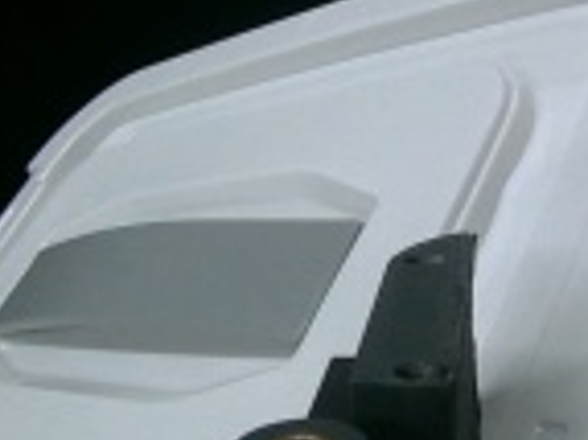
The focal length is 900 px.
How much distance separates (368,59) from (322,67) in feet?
0.057

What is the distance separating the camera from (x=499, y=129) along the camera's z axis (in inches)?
6.23

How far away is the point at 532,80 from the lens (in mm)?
164

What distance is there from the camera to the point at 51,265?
255 mm

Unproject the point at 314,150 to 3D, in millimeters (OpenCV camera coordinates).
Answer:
(5, -16, 205)

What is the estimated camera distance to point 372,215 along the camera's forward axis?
0.174 m

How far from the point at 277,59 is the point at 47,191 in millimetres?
95

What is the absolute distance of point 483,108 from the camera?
16.7 cm

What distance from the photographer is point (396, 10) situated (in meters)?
0.205

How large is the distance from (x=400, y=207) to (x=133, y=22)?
111.6 cm

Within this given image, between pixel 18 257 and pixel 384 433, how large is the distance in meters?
0.221

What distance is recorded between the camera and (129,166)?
0.272 meters

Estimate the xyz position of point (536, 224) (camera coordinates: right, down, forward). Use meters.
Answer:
(0.033, 0.000, 0.120)

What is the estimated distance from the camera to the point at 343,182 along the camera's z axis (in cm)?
18.8

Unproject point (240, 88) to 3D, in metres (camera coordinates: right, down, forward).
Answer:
(-0.013, -0.036, 0.256)

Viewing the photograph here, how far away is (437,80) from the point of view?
18.6cm
